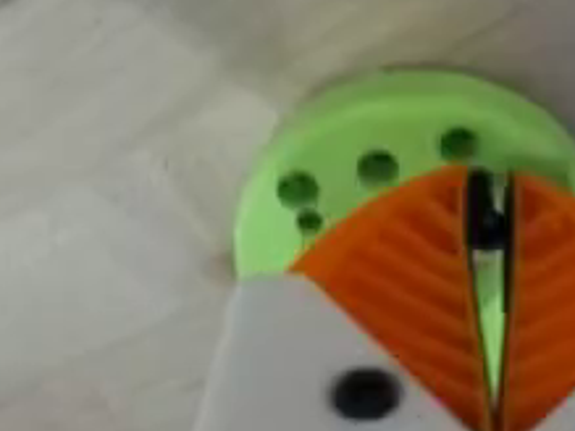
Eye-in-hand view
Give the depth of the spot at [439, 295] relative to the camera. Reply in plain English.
About 140 mm from the camera.
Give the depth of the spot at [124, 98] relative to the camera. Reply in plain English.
About 238 mm from the camera.
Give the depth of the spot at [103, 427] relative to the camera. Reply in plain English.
About 302 mm from the camera.
